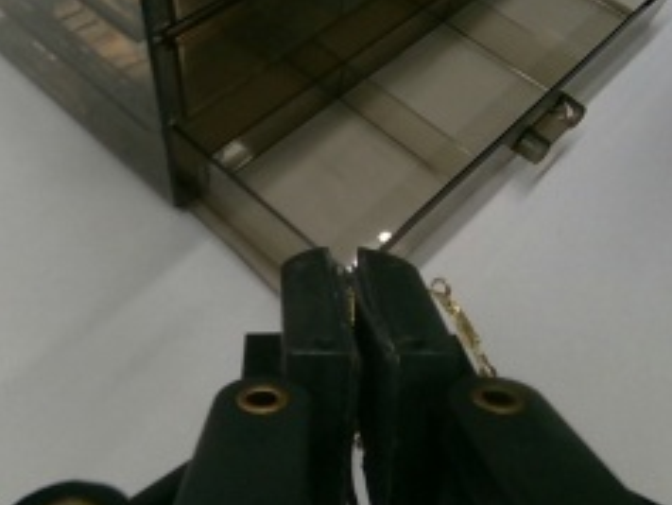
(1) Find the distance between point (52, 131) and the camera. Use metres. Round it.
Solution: ~0.22 m.
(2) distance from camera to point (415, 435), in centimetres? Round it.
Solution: ~8 cm.
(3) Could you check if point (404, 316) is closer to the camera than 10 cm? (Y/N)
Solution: Y.
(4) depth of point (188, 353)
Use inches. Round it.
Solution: ~7 in.
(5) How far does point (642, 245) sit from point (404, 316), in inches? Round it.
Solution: ~7 in.
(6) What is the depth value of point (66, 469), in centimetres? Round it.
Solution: ~16 cm.
